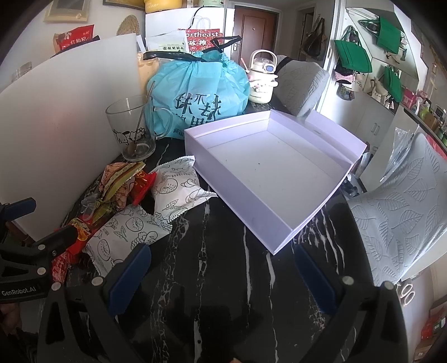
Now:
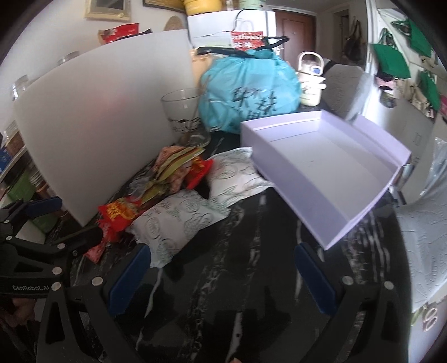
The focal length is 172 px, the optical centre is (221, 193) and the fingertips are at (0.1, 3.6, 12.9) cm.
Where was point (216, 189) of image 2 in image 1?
[159, 204]
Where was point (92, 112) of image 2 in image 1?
[41, 132]
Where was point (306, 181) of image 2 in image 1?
[247, 192]
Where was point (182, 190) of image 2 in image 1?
[129, 206]
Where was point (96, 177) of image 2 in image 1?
[50, 199]
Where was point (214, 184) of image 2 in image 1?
[157, 198]
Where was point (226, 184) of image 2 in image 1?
[169, 198]
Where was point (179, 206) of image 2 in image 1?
[125, 226]
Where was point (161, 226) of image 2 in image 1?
[111, 248]
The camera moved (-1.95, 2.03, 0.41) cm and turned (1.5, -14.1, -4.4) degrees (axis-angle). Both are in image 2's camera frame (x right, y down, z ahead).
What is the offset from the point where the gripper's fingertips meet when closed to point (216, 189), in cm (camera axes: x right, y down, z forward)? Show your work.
Match in image 1: (159, 204)
Lens distortion: small
Corrected for the turn = (159, 204) rotated by (-1.5, 14.1, 4.4) degrees = (203, 205)
Disparity in y = 205 − 189 = 16 px
Pixels from centre = 205 − 193 = 12 px
Depth = (focal length × move down − pixels from centre × move ahead) ÷ disparity = (172 × 2.03 − 12 × 0.41) ÷ 16 = (349.16 − 4.92) ÷ 16 = 344.24 ÷ 16 = 21.5 cm
Right of the camera = (x − centre x) × depth ÷ focal length = (216 − 221) × 21.5 ÷ 172 = -0.6 cm
Down from the camera = (y − centre y) × depth ÷ focal length = (189 − 193) × 21.5 ÷ 172 = -0.5 cm
Offset = (right, down, depth) − fingertips = (-0.6, -0.5, 21.5) − (0.1, 3.6, 12.9) = (-0.7, -4.1, 8.6) cm
If I closed now, would that point be between the fingertips? no
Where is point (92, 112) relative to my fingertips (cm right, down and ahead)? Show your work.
Match in image 1: (41, 132)
Lens distortion: too large to triangulate
Depth by eye ≈ 18.2 cm
Right of the camera ≈ -19.4 cm
Down from the camera ≈ -12.1 cm
Offset = (right, down, depth) − fingertips = (-19.4, -12.1, 18.2) − (0.1, 3.6, 12.9) = (-19.5, -15.7, 5.3) cm
If I closed now, would that point be between the fingertips? no
